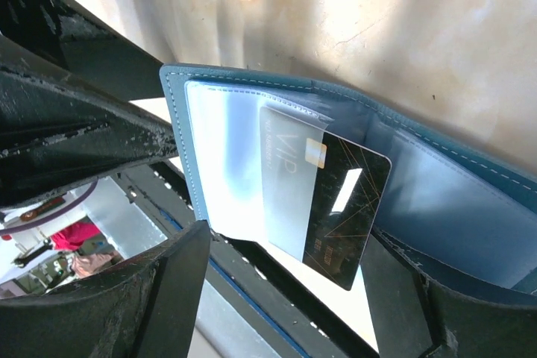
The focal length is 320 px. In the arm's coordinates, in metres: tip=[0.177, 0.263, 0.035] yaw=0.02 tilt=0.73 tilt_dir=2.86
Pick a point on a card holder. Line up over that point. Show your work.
Card holder: at (477, 215)
Spot straight below the gripper: (284, 225)
Offset right in the image ~ 0.069 m
Offset up in the image ~ 0.040 m
Image right, in the arm's axes = (cos(yaw), sin(yaw)) = (cos(0.02), sin(0.02)) = (1.000, 0.020)
Image up, in the arm's axes = (-sin(yaw), cos(yaw)) = (-0.020, 1.000)
Move = offset right * image right + offset up * image up = 0.069 * (1.000, 0.020) + 0.040 * (-0.020, 1.000) = (0.068, 0.041) m
New position = tip + move = (0.177, 0.263) + (0.068, 0.041) = (0.245, 0.304) m
Distance to move = sqrt(0.068**2 + 0.041**2) = 0.079 m
Lined up before the move (within 0.02 m)? 0.079 >= 0.02, so no
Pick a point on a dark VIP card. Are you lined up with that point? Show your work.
Dark VIP card: at (324, 174)
Spot straight below the gripper: (284, 225)
Offset right in the image ~ 0.020 m
Offset up in the image ~ 0.038 m
Image right, in the arm's axes = (cos(yaw), sin(yaw)) = (cos(0.02), sin(0.02)) = (1.000, 0.020)
Image up, in the arm's axes = (-sin(yaw), cos(yaw)) = (-0.020, 1.000)
Move = offset right * image right + offset up * image up = 0.020 * (1.000, 0.020) + 0.038 * (-0.020, 1.000) = (0.019, 0.038) m
New position = tip + move = (0.177, 0.263) + (0.019, 0.038) = (0.196, 0.301) m
Distance to move = sqrt(0.019**2 + 0.038**2) = 0.042 m
Lined up (within 0.02 m)? 0.042 >= 0.02, so no
